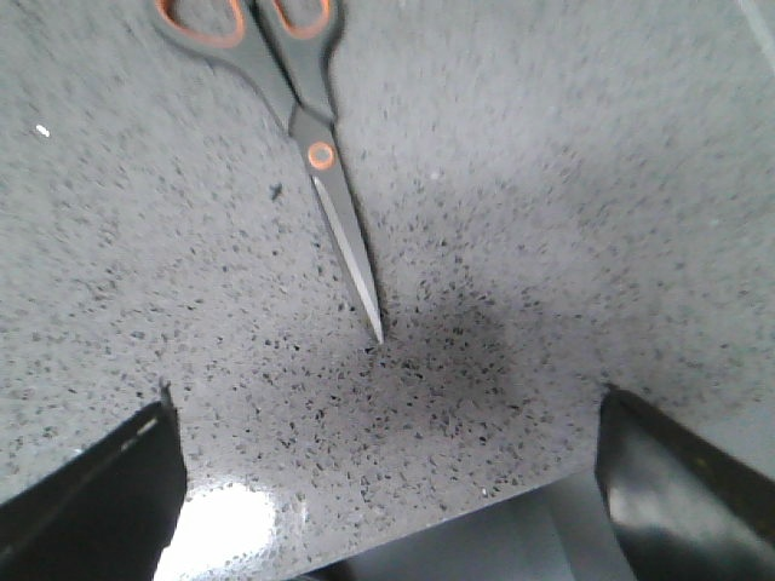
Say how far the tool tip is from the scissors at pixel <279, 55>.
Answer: 19.6 cm.
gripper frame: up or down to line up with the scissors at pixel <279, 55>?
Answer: Up.
